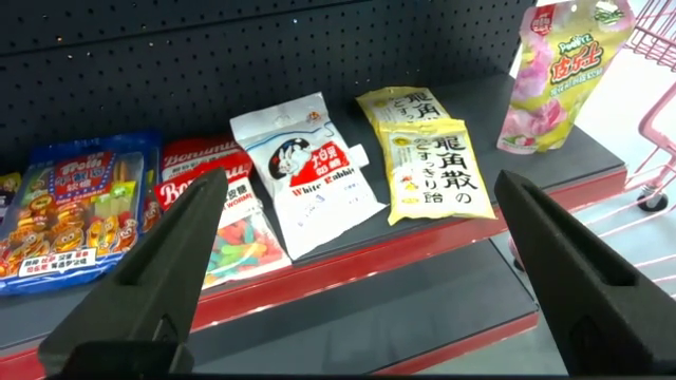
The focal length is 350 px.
How far off is pixel column 83, row 100 from whoever took this picture? A rough figure will do.
Answer: 468 mm
From the camera's point of view, is pixel column 248, row 79 or pixel column 462, row 339 farther away?
Answer: pixel column 462, row 339
Give me the depth of pixel column 430, row 323. A rough figure will do.
Answer: 725 mm
Depth estimate for pixel column 409, row 338, please. A rough figure will do.
Answer: 706 mm
distance camera pixel column 455, row 146
A rough figure will do.
Answer: 490 mm
Tell me the distance from the camera to pixel column 484, row 299. A rough figure will do.
Answer: 758 mm
Q: distance between pixel column 484, row 299 and pixel column 430, row 323? A rough figure will do.
Answer: 138 mm
